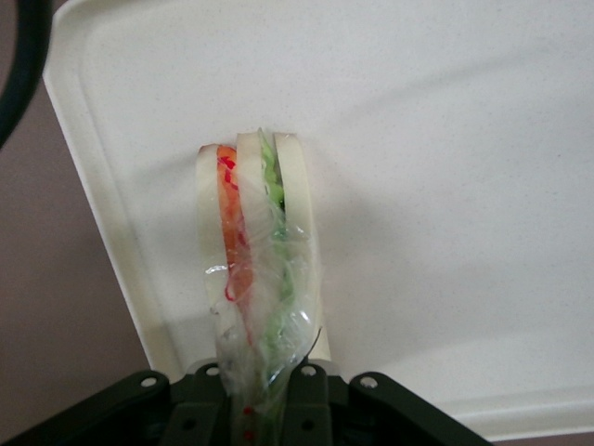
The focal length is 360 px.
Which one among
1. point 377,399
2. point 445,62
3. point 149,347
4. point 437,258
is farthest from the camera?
point 149,347

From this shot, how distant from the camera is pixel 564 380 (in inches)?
7.76

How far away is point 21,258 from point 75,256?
0.035 meters

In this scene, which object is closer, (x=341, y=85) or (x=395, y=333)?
(x=341, y=85)

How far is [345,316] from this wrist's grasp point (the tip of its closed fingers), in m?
0.053

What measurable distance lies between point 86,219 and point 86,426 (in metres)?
0.143

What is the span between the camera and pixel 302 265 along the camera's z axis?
0.136 m

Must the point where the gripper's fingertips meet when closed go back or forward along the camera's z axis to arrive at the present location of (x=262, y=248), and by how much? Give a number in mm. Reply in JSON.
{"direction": "back", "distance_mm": 27}

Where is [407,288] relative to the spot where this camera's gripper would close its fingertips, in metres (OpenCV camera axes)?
(0.070, -0.020, 0.029)

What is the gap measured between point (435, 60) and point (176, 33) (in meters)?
0.123

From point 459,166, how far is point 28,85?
8.88 inches

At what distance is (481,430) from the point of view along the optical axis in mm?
204

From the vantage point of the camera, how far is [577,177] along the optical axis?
0.561 ft

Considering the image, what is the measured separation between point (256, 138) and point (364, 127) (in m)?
0.052

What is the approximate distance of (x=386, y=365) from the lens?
0.205 metres

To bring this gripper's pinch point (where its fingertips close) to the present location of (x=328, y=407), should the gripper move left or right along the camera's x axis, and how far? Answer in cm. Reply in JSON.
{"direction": "right", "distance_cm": 2.0}

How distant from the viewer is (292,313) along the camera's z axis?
0.124 meters

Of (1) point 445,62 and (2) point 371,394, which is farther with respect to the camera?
(1) point 445,62

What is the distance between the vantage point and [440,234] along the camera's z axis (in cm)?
18.4

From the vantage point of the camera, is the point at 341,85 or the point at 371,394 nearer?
the point at 371,394

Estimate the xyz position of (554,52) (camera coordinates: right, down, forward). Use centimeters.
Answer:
(11.3, -7.8, 15.9)

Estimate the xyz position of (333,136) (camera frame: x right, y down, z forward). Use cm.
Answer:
(1.7, -4.5, 17.7)

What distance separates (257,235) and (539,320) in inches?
6.28

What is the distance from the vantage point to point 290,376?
11.2 cm

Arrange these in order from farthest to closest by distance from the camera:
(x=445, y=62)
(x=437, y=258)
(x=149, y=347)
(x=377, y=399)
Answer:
(x=149, y=347) → (x=437, y=258) → (x=445, y=62) → (x=377, y=399)

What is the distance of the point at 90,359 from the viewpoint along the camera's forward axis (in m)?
0.228

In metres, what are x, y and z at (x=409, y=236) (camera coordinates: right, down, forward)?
(0.057, 0.004, 0.186)
